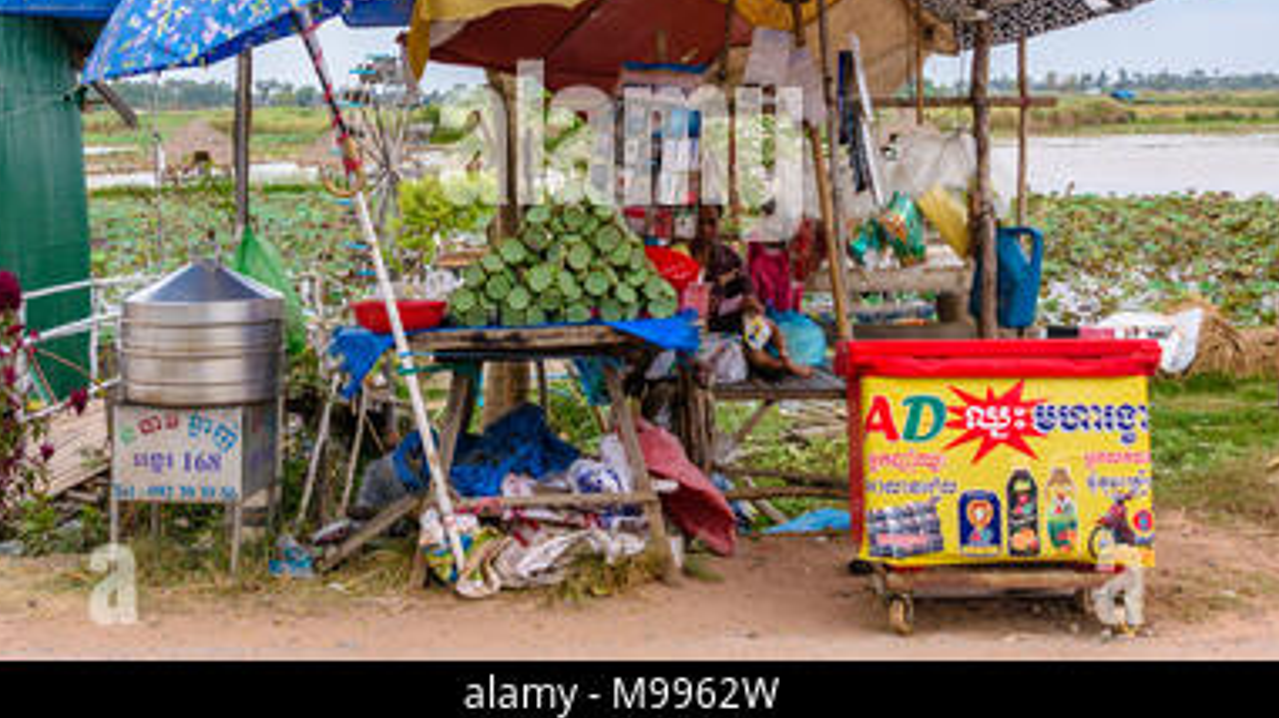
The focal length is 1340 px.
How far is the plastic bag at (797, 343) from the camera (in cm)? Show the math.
Endpoints: (792, 311), (818, 368)
Real size: about 30.8 cm
Size in the image = sqrt((818 - 792)^2 + (368 - 311)^2) = 63 px
Depth = focal length * real size / size in the image = 1340 * 30.8 / 63 = 655.1 cm
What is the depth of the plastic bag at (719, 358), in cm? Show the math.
Endpoints: (696, 360), (746, 360)
Real size: about 23.8 cm
Size in the image = 746 - 696 = 50 px
Depth = focal length * real size / size in the image = 1340 * 23.8 / 50 = 637.8 cm
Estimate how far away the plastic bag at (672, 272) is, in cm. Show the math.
Endpoints: (646, 246), (687, 289)
Real size: about 28.4 cm
Size in the image = sqrt((687 - 646)^2 + (289 - 246)^2) = 59 px
Depth = focal length * real size / size in the image = 1340 * 28.4 / 59 = 645.0 cm
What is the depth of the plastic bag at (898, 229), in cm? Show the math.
Endpoints: (895, 193), (914, 265)
Real size: about 37.5 cm
Size in the image = sqrt((914 - 895)^2 + (265 - 193)^2) = 74 px
Depth = focal length * real size / size in the image = 1340 * 37.5 / 74 = 679.1 cm
